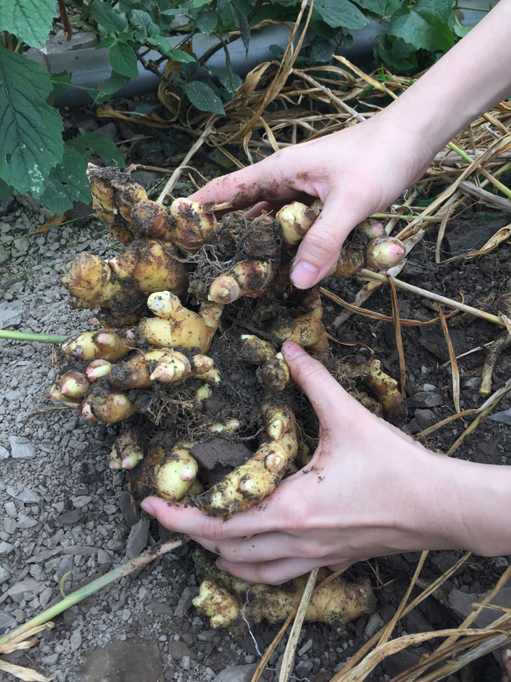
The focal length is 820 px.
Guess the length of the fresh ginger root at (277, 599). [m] About 0.119 m
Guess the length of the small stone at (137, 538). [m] About 0.030 m
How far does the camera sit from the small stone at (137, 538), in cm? About 58.6 cm
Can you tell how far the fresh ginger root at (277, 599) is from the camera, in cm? About 56.1 cm
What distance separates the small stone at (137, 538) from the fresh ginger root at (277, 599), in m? About 0.108 m
